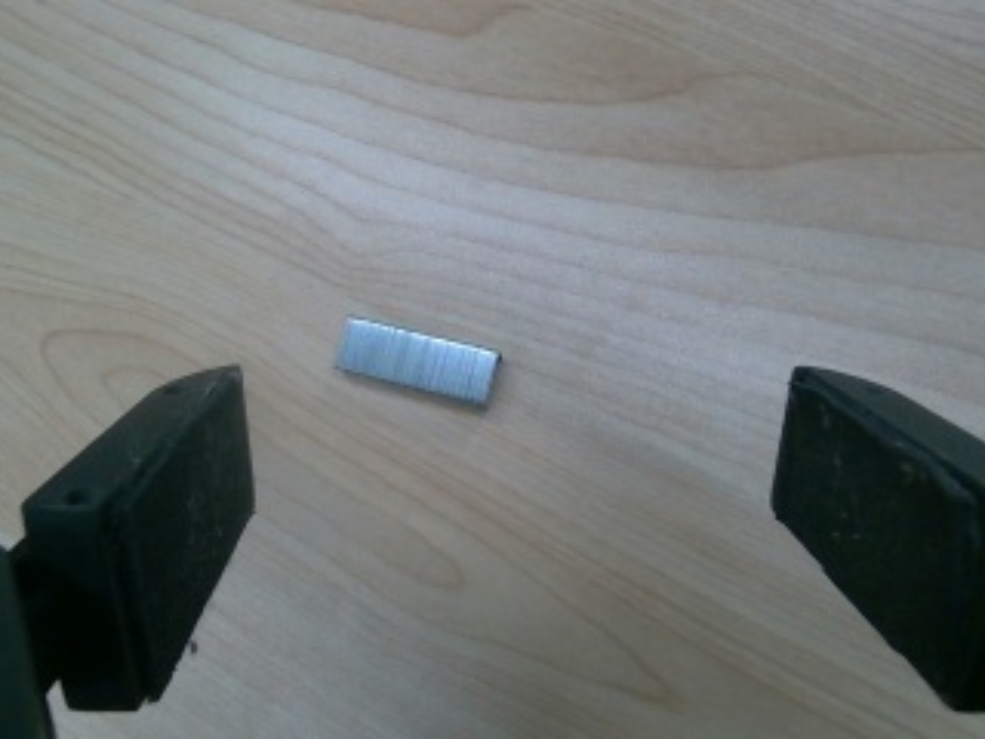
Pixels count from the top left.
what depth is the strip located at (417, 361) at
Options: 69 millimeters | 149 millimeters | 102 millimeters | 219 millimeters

149 millimeters

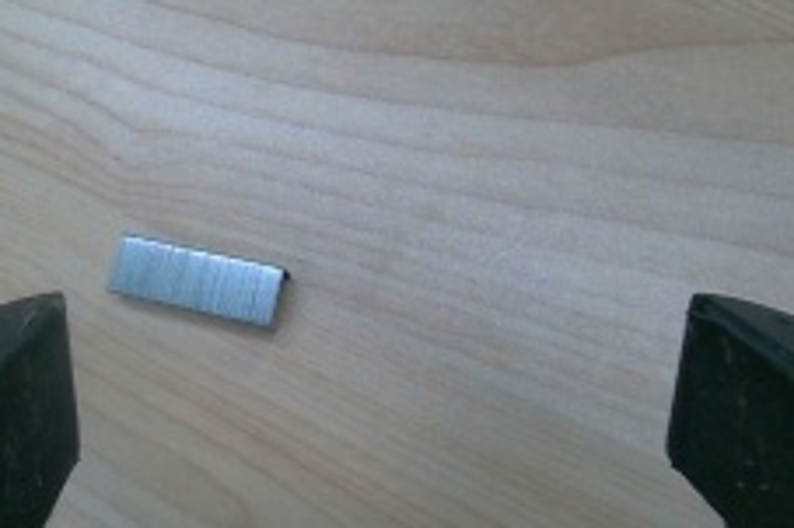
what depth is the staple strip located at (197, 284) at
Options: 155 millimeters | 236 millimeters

155 millimeters

